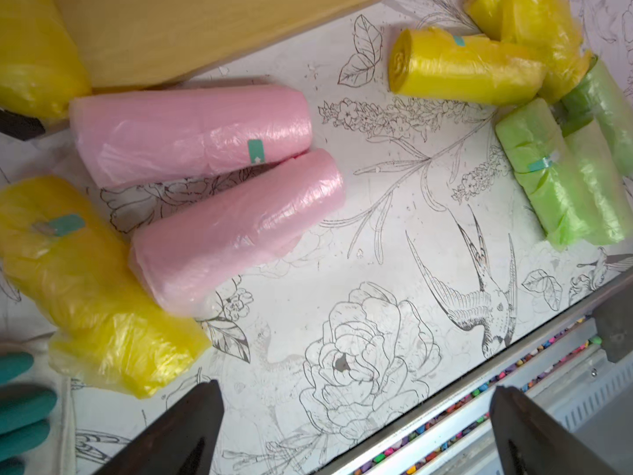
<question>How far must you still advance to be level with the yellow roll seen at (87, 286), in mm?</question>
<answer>Close to 76 millimeters.</answer>
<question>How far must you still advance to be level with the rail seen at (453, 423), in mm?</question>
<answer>Close to 129 millimeters.</answer>
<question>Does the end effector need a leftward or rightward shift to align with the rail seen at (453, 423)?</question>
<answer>Right!</answer>
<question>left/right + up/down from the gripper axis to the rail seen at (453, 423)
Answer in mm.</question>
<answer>Move 98 millimeters right and 216 millimeters down.</answer>
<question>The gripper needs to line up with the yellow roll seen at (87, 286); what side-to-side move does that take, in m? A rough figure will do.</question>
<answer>0.16 meters left, approximately.</answer>
